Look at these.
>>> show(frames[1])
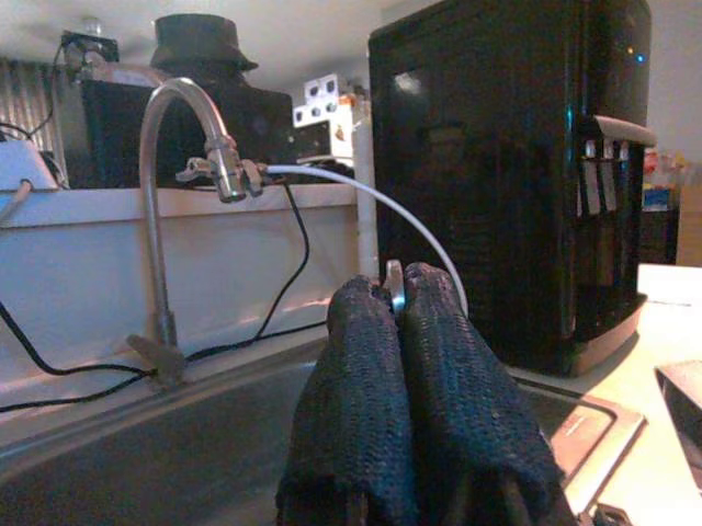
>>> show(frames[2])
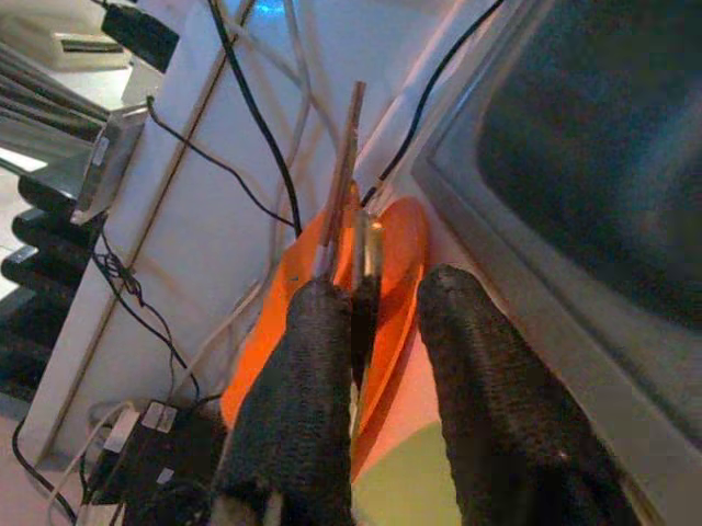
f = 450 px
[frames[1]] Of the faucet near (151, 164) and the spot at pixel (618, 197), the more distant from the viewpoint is the spot at pixel (618, 197).
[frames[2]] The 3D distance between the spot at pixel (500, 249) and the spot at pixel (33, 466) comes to 71.7 cm.
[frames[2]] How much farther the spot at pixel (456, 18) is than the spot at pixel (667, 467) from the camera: 29.7 cm.
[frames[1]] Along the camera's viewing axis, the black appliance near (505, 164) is 49.8 cm out.
